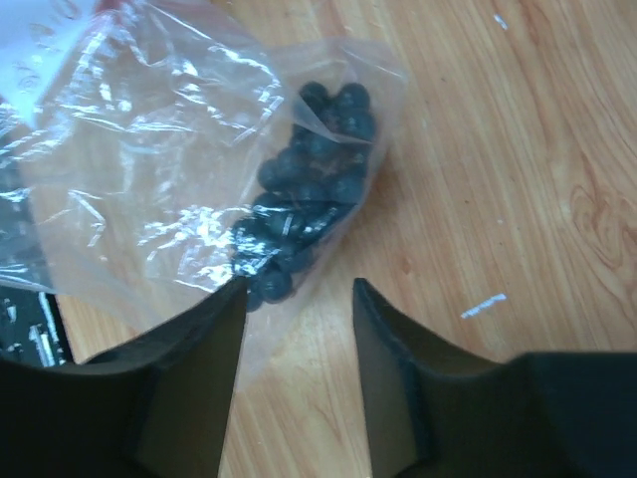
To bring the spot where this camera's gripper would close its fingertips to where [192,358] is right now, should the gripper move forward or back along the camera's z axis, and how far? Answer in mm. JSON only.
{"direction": "back", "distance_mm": 66}

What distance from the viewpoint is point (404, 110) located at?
8.85 inches

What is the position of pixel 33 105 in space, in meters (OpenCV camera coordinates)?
(-0.120, -0.056, 0.163)

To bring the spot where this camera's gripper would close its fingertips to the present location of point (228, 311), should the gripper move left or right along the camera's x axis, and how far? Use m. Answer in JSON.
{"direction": "left", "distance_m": 0.020}

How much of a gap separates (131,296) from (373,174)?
0.195 m

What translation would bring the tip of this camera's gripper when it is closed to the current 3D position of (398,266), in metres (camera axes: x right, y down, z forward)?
(0.055, -0.002, 0.080)

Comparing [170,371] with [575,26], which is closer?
[170,371]

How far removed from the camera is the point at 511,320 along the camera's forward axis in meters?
0.214

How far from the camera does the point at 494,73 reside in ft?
0.693

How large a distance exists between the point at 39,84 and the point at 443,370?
18.9 centimetres

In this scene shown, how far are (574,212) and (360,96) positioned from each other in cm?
12.9

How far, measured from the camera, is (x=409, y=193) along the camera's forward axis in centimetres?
22.6

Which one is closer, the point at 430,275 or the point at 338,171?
the point at 338,171

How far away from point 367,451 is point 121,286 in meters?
0.204

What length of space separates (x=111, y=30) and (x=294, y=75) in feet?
0.372

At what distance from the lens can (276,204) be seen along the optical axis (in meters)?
0.208

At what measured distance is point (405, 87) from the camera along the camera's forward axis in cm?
22.4

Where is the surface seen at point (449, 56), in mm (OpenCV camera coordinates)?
(75, -102, 217)

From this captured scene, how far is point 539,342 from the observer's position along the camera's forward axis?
0.210m

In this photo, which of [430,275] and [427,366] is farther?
[430,275]

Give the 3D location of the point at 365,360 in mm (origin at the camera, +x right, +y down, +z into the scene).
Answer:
(15, 37, 115)

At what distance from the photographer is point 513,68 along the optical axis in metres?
0.209

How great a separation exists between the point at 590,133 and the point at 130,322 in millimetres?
313

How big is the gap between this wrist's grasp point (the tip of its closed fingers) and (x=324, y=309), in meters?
0.097

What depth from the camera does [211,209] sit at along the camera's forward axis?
0.248 m
